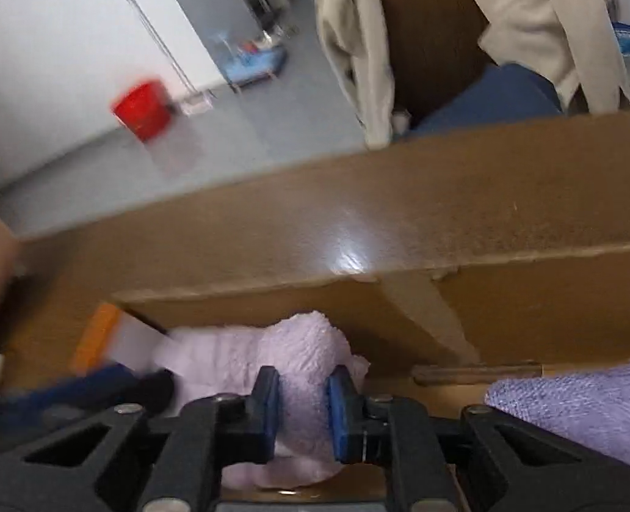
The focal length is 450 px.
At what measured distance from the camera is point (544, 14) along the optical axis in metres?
0.570

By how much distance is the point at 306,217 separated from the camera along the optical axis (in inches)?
12.20

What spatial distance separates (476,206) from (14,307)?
46.5 centimetres

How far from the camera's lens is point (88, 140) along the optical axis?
9.728 feet

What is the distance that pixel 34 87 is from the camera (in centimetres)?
261.1

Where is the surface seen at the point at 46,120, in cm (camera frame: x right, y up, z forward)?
(-197.3, 102.0, 283.4)

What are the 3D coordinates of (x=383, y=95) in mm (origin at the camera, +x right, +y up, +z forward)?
(121, 280, 756)

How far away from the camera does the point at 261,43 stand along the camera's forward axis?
2578mm

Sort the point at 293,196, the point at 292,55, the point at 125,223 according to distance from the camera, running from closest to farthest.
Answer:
the point at 293,196, the point at 125,223, the point at 292,55

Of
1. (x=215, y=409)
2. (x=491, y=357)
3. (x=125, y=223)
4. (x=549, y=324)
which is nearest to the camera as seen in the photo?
(x=215, y=409)

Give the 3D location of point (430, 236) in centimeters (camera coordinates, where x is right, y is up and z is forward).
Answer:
(6.6, 1.2, 25.5)

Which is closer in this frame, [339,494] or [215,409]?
[215,409]

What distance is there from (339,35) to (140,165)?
200.0cm

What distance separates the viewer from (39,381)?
316mm

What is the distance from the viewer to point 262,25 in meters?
3.088

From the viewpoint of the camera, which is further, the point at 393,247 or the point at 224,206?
the point at 224,206

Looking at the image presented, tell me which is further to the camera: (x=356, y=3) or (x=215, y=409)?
(x=356, y=3)

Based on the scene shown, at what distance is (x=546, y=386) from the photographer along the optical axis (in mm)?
138

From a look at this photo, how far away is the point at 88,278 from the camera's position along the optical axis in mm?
380

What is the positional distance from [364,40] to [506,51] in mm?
237

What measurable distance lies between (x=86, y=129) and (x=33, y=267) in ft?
9.520

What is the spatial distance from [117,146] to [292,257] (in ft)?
9.556

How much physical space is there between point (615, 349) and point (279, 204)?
0.245 metres
